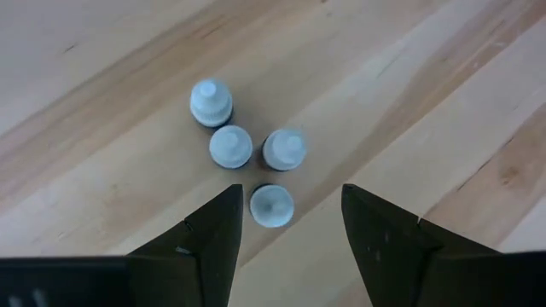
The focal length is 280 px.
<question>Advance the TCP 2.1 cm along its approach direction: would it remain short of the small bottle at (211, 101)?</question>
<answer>no</answer>
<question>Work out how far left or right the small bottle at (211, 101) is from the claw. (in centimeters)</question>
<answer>left by 3.3 cm</answer>
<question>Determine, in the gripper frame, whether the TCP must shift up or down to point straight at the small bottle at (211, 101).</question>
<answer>up</answer>
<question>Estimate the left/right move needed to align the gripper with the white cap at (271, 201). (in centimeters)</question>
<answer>left by 1.0 cm</answer>
